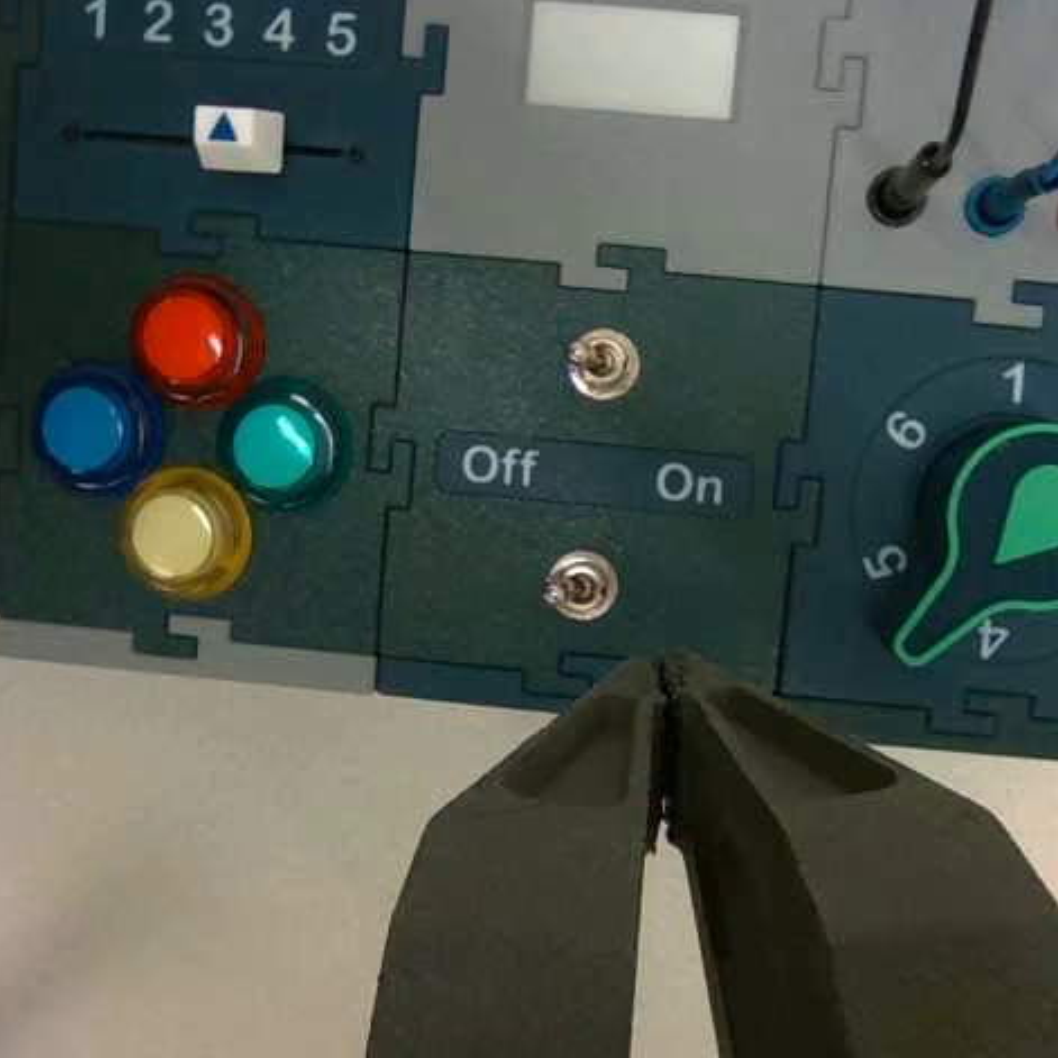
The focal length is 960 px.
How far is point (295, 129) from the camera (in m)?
0.231
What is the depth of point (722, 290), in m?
0.230
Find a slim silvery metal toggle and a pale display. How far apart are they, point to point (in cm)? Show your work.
Slim silvery metal toggle: at (603, 362), depth ≈ 23.2 cm
Pale display: at (632, 61), depth ≈ 22.7 cm
Offset in the image plane ≈ 7.2 cm
Depth offset = 23.2 − 22.7 = 0.5 cm
Straight-line distance = √(offset in the image plane² + depth offset²) = √(7.2² + 0.5²) = 7.2 cm
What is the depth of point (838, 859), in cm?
7.7
